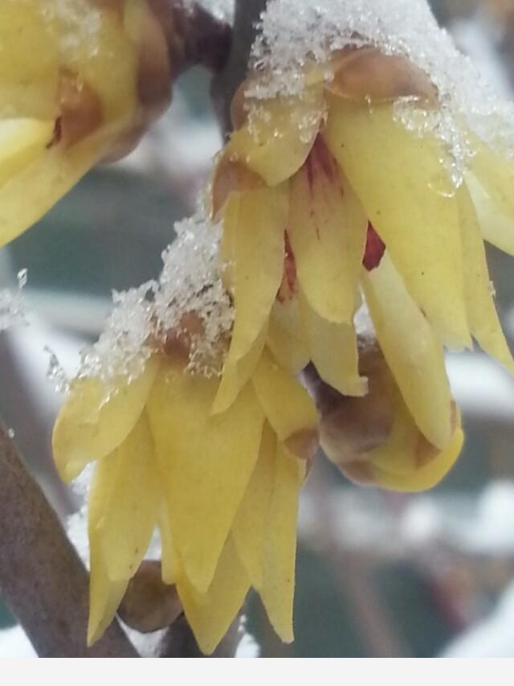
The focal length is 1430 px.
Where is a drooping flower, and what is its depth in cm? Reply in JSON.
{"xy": [188, 460], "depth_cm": 7.5}
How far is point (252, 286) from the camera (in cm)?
7.1
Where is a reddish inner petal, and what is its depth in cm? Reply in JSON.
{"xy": [287, 273], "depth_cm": 7.4}
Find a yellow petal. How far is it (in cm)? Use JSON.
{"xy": [405, 207], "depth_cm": 7.0}
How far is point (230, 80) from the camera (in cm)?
7.9
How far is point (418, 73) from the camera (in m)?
0.072
